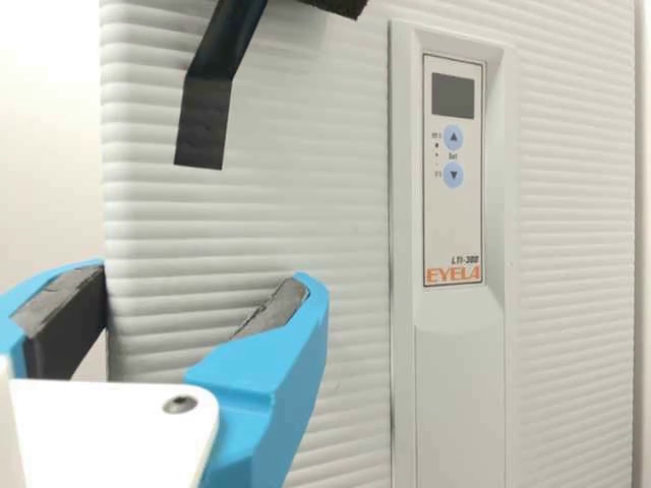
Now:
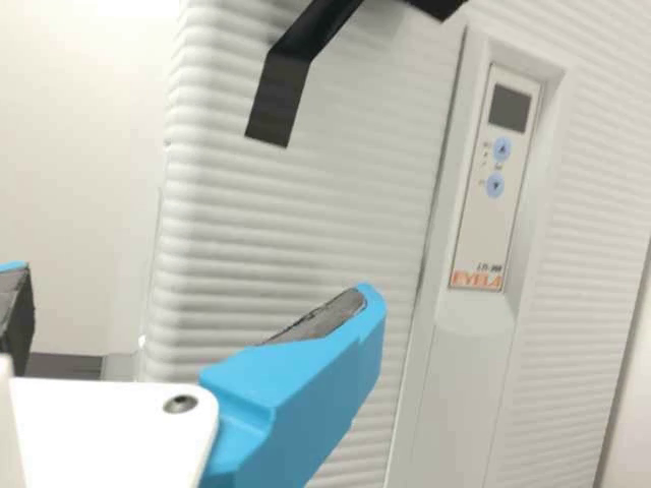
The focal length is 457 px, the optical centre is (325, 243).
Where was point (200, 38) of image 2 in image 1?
[115, 74]
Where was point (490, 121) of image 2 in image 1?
[434, 111]
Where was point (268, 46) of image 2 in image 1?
[183, 71]
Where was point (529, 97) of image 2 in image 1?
[471, 81]
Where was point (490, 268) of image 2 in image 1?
[466, 260]
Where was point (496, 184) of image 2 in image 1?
[454, 173]
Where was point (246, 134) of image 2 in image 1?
[176, 162]
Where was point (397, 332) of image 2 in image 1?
[377, 341]
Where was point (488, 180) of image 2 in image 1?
[445, 170]
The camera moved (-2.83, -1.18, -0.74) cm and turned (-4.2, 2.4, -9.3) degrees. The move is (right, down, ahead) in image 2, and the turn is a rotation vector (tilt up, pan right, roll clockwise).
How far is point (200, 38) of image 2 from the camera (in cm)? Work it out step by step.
Same point in image 1: (115, 74)
Lens distortion: small
Without the rotation = (115, 74) rotated by (4.2, -2.4, 9.3) degrees = (119, -4)
Disparity in x = 119 − 200 = -81 px
Pixels from centre = 119 − 325 = -206 px
Depth = (focal length × move right − pixels from centre × move ahead) / disparity = (457 × (-2.83) − (-206) × (-0.74)) / (-81) = (-1293.31 − 152.44) / (-81) = -1445.75 / (-81) = 17.8 cm
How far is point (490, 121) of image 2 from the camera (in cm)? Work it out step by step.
Same point in image 1: (434, 111)
Lens distortion: small
Without the rotation = (434, 111) rotated by (4.2, -2.4, 9.3) degrees = (439, 94)
Disparity in x = 439 − 490 = -51 px
Pixels from centre = 439 − 325 = 114 px
Depth = (focal length × move right − pixels from centre × move ahead) / disparity = (457 × (-2.83) − 114 × (-0.74)) / (-51) = (-1293.31 − (-84.36)) / (-51) = -1208.95 / (-51) = 23.7 cm
